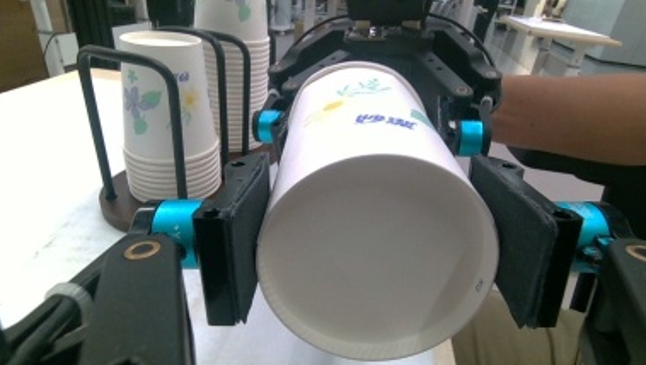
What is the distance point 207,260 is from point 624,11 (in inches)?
188.12

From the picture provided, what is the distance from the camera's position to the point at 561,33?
2.27 metres

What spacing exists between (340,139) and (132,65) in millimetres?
219

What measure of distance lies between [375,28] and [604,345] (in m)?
0.18

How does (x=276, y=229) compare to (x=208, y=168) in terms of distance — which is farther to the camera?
(x=208, y=168)

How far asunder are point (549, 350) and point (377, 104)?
337 mm

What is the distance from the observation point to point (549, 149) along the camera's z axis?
342mm

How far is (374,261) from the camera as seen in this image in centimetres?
8.1

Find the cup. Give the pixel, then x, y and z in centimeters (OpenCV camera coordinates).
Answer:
[375, 229], at (1.1, 1.0, 7.8)

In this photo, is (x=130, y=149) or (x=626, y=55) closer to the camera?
(x=130, y=149)

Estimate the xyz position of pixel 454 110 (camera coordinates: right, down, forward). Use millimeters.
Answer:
(59, -32, 162)

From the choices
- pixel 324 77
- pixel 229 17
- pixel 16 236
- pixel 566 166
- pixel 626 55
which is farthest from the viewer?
pixel 626 55

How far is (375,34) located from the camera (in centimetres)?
20.2

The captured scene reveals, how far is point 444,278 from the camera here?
0.267 feet

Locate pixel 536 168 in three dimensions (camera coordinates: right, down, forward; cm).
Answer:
(21.7, -1.5, 36.7)

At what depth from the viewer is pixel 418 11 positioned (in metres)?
0.19

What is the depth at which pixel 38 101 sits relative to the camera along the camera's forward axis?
0.48 meters

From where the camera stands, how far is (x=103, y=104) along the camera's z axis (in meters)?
0.49
